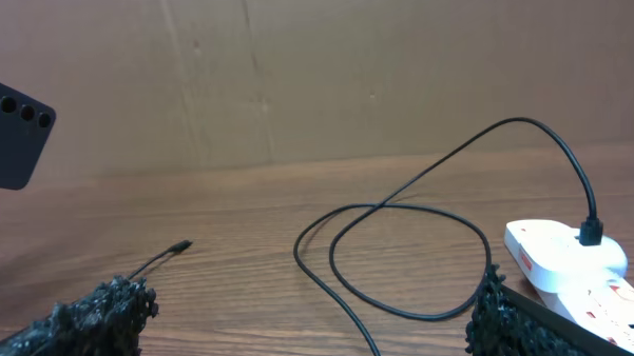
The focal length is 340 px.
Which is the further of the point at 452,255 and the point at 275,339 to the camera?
the point at 452,255

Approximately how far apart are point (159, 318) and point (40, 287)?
0.188 metres

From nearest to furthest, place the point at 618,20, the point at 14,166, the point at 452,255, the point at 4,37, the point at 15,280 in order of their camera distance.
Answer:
the point at 14,166
the point at 452,255
the point at 15,280
the point at 618,20
the point at 4,37

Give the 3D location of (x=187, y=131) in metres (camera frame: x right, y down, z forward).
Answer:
(-0.249, -0.090, 0.651)

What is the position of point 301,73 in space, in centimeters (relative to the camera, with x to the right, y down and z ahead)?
(-2.7, -18.0, 58.4)

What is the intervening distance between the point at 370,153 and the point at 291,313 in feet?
1.215

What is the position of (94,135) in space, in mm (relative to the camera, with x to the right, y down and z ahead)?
(-447, -86, 675)

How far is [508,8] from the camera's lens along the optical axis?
51.1 cm

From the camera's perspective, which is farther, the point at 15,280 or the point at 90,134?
the point at 90,134

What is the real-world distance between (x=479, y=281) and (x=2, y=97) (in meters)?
0.435

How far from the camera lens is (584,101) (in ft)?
1.822

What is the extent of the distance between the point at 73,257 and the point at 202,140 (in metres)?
0.290

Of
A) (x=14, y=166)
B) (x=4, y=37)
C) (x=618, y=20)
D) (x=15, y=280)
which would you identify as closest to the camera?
(x=14, y=166)

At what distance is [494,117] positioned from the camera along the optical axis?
582mm

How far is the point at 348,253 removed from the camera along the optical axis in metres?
0.399

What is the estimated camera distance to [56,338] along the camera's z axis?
62 mm

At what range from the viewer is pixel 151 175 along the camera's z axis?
2.258 ft

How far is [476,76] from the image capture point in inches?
21.92

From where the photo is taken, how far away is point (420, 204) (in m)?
0.473

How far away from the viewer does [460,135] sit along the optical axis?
600 millimetres

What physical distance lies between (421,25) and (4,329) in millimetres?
657

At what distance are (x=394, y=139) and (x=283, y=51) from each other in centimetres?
24.7
